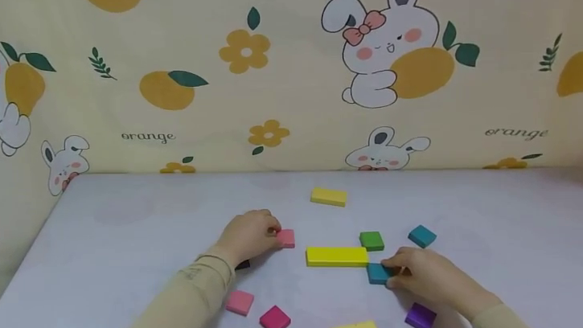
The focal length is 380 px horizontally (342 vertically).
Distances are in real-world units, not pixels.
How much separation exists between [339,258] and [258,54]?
1.177ft

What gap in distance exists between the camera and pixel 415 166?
77.5cm

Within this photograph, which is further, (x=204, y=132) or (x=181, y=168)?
(x=181, y=168)

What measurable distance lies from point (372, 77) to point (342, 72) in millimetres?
45

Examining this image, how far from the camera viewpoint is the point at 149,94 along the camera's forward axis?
0.58 meters

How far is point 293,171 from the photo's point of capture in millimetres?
767

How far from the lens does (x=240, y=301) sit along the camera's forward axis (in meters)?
0.55

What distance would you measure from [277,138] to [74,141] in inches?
15.22

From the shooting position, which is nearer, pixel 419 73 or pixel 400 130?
pixel 419 73

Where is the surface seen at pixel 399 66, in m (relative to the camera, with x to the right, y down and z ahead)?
(0.150, -0.153, 0.557)

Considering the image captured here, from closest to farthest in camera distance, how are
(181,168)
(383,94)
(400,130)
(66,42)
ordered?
(66,42)
(383,94)
(400,130)
(181,168)

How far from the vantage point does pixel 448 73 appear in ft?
1.88

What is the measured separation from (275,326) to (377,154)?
376mm

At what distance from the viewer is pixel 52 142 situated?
25.54 inches

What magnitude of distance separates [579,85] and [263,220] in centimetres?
51.6

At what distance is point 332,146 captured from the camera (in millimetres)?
706

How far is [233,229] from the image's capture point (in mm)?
553

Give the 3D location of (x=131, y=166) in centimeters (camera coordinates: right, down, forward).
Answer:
(-32.2, 0.6, 74.5)

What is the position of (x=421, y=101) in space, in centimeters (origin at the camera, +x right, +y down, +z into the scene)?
(19.8, -10.8, 61.9)

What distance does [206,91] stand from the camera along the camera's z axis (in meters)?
0.57

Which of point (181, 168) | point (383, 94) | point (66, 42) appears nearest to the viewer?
point (66, 42)

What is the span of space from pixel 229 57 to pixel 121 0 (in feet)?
0.52
